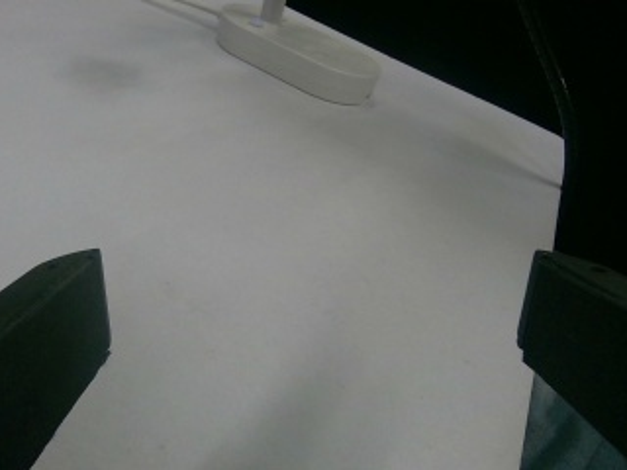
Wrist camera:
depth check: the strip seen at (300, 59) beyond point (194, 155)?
yes
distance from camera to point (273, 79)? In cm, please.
Maybe 40.7 cm.
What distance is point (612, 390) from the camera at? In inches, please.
Roughly 3.0 in from the viewpoint.
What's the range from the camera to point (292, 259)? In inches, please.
About 9.2 in from the camera.
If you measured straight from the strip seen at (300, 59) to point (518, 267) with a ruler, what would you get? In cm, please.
About 25.7 cm.
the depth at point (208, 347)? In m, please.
It's 0.176 m away.
